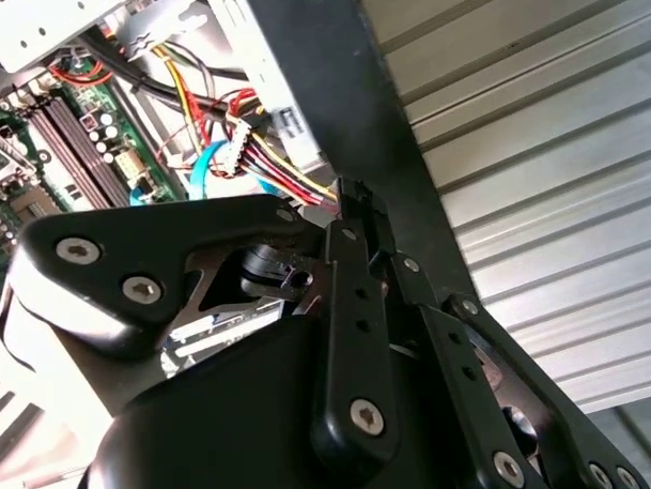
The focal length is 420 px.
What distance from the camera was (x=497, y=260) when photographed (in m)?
0.374

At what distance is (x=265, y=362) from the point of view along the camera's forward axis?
0.074m

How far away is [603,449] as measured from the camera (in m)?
0.089

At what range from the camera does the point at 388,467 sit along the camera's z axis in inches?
2.63

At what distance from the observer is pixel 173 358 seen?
238 millimetres

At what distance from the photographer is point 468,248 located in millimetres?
370

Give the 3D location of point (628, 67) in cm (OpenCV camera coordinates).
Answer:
(21.8, -12.7, 30.0)

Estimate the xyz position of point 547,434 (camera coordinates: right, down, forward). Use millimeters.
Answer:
(50, 42, 94)

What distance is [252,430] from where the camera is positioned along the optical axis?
0.204 feet

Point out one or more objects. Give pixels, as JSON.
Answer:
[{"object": "wires", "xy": [290, 169]}]

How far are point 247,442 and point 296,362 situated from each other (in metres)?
0.019

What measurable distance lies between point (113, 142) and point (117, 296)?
0.302 m

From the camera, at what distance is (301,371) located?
0.250ft

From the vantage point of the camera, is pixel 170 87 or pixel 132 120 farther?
pixel 132 120

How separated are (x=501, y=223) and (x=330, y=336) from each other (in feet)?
1.050

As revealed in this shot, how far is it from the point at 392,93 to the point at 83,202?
30.4 cm

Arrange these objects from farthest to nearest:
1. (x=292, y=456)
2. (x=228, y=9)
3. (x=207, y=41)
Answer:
1. (x=207, y=41)
2. (x=228, y=9)
3. (x=292, y=456)

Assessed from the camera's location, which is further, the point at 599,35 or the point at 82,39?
the point at 599,35
